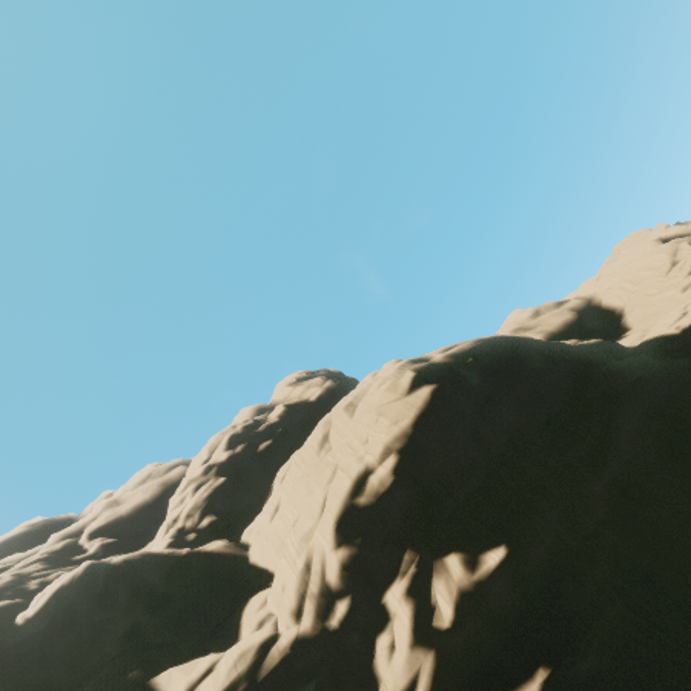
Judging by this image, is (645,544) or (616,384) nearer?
(645,544)

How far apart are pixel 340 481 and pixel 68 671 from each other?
92.9 feet

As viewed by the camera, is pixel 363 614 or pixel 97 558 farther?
pixel 97 558

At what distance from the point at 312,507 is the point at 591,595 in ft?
63.6

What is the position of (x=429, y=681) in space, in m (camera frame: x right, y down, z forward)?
(4.62, 18.29, 26.25)

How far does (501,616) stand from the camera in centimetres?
2773

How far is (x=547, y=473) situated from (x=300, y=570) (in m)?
18.5

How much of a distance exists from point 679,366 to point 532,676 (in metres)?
30.6

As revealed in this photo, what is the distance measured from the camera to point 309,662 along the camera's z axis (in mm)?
31031

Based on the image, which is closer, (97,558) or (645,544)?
(645,544)

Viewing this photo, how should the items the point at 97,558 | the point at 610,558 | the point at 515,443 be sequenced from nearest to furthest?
1. the point at 610,558
2. the point at 515,443
3. the point at 97,558

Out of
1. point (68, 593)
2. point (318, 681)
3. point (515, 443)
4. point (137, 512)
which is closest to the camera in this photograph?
point (318, 681)

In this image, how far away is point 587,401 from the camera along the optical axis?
3900 cm

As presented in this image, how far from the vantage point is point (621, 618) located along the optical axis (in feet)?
86.8

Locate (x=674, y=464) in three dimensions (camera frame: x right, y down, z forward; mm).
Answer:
(24271, 8787, 34564)

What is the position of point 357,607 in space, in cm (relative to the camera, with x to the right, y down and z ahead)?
(82, 1686, 3134)

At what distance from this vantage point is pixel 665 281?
6278cm

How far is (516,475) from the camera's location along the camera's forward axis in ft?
109

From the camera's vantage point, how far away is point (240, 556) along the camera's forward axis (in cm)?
4453

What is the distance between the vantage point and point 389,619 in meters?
29.5

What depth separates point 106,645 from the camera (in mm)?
43087

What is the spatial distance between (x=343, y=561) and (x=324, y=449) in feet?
43.5

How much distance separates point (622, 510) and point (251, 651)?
26.0 m
